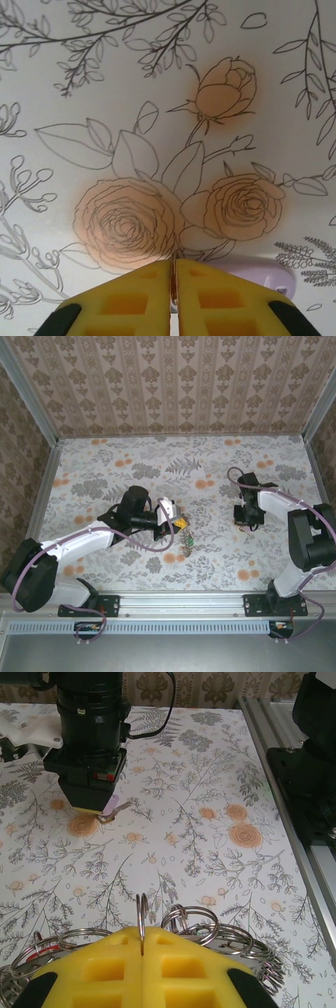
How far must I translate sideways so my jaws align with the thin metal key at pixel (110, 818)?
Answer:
Probably 0.037 m left.
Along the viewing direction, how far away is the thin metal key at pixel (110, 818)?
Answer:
Roughly 0.355 m from the viewpoint.
